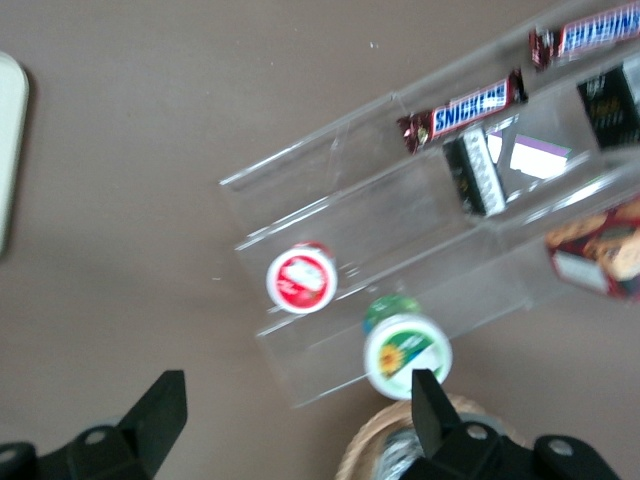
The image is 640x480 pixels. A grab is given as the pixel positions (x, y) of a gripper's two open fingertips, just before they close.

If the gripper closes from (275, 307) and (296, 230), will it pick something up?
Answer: Yes

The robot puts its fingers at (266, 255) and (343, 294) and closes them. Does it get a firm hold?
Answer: Yes

